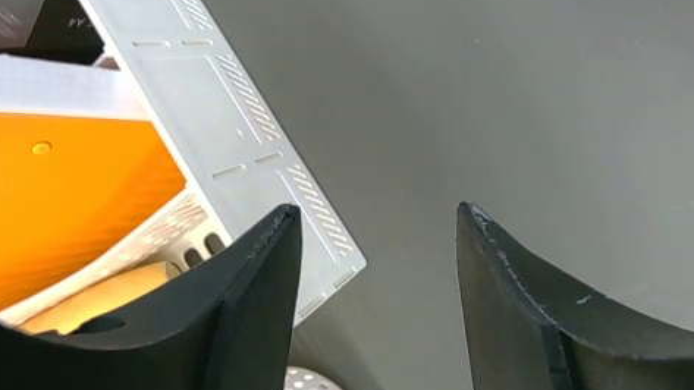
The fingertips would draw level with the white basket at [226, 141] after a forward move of 117mm.
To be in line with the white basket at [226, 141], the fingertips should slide 81mm to the left.
